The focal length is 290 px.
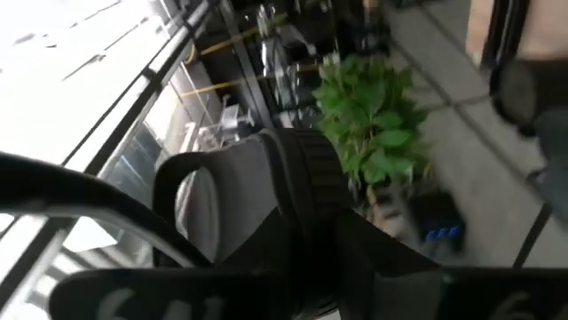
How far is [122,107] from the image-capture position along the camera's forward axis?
181.3 centimetres

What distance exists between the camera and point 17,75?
196.7cm

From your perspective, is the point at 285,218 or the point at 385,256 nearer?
the point at 385,256

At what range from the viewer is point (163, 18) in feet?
12.52

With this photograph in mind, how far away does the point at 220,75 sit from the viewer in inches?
194.48

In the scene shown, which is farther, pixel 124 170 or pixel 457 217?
pixel 457 217

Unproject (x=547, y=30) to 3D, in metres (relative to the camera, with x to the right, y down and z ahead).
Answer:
(0.473, -0.240, 0.516)

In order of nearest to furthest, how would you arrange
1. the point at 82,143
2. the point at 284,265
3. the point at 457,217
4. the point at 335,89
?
the point at 284,265 → the point at 335,89 → the point at 82,143 → the point at 457,217

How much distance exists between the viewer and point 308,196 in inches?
3.90

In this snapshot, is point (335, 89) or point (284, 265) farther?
point (335, 89)

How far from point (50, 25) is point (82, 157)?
65.08 inches

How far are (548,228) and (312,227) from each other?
2.54m

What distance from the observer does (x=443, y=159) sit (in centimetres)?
339.7

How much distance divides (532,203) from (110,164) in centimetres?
274.2

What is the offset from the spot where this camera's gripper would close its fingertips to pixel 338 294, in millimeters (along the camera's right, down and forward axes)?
(6, 21, -22)

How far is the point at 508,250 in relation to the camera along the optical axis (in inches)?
94.95

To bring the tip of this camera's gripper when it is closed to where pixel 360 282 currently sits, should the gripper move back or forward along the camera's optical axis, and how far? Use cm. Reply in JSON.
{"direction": "back", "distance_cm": 4.0}

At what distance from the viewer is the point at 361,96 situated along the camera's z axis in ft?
1.39

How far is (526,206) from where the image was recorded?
207.2 cm

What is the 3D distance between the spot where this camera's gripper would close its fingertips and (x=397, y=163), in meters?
0.35

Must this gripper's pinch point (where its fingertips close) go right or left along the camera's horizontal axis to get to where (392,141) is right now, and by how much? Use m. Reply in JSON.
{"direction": "right", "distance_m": 0.141}

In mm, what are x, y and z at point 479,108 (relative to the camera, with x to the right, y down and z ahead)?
(1654, -464, 2431)

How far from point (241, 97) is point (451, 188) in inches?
140.82

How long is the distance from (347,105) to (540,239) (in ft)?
7.84

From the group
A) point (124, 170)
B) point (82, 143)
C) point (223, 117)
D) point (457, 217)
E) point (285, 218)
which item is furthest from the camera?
point (223, 117)

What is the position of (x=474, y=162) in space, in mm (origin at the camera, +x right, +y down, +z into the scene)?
(1776, -11, 2686)

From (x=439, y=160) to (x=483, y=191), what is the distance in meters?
0.94
